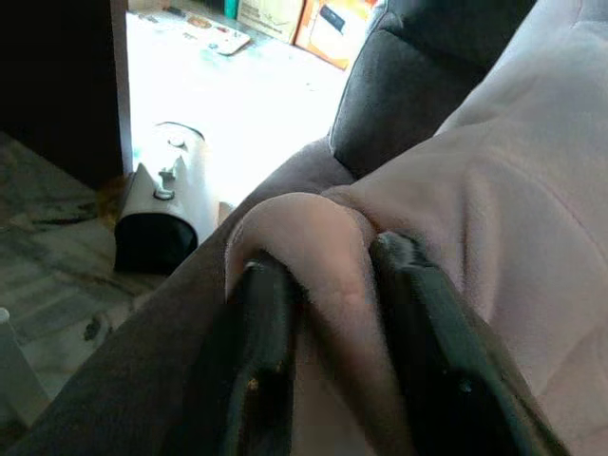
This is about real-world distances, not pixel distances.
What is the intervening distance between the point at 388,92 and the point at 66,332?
816 mm

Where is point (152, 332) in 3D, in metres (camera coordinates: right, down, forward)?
(-0.121, 0.083, 0.306)

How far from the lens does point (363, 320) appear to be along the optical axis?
7.2cm

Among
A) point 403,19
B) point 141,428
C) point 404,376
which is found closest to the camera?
point 404,376

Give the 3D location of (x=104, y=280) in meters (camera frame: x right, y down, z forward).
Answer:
(-0.483, 0.126, 0.923)

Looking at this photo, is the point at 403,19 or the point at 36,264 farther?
the point at 36,264

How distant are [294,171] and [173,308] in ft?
0.881

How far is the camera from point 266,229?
0.085 m

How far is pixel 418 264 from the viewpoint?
75 mm

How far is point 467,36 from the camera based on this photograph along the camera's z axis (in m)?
0.449

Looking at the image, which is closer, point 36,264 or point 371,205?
point 371,205

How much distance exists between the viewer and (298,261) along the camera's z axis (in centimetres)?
7.7

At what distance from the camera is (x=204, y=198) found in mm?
930

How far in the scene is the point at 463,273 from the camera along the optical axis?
9.2 cm

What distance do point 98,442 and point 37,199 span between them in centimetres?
99.4

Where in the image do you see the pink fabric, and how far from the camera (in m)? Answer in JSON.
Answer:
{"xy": [324, 256], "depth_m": 0.076}

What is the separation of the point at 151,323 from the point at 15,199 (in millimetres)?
938

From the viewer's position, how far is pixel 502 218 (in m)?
0.097
